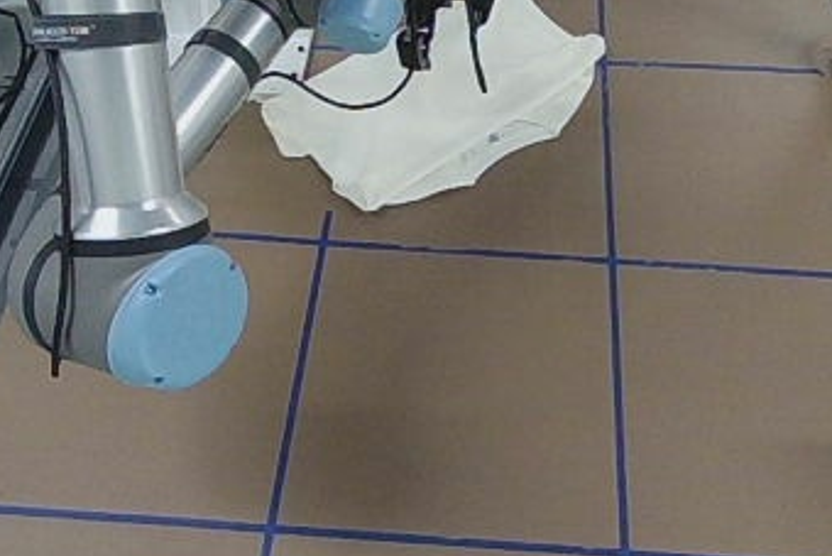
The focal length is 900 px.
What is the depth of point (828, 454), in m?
1.070
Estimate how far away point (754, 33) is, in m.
1.503
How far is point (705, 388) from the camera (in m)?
1.121
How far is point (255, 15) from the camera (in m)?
0.915
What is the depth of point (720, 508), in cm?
103.3
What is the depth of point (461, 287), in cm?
120.8
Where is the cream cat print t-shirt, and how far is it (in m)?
(373, 133), 1.347 m
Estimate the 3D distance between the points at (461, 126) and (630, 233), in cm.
30.5
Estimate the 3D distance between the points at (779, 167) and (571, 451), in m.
0.566
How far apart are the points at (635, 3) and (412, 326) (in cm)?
75.2
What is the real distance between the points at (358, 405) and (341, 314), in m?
0.136
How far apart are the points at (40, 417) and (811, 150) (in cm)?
112.8
